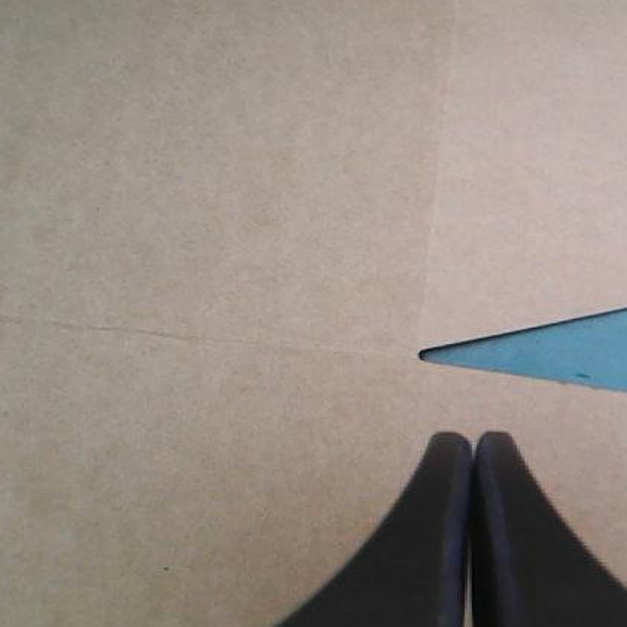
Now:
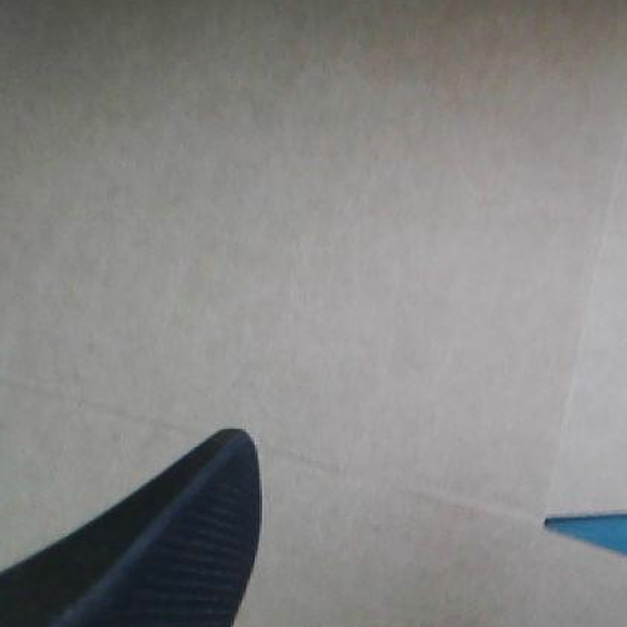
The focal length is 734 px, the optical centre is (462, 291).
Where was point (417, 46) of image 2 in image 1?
out of view
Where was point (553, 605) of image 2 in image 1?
hidden
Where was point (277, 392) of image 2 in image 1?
[119, 268]
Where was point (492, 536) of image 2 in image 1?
[365, 377]
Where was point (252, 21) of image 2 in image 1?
out of view
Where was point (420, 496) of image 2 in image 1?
[287, 350]
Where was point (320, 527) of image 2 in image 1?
[185, 397]
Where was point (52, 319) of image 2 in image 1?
out of view
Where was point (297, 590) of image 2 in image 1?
[168, 462]
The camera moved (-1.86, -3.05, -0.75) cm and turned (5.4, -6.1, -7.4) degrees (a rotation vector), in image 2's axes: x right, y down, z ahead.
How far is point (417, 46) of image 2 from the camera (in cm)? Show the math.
In image 1: out of view, so can't triangulate
Depth by eye ~ 27.9 cm
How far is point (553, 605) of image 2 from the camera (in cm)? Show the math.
In image 1: hidden, so can't triangulate
Depth by eye ~ 21.2 cm
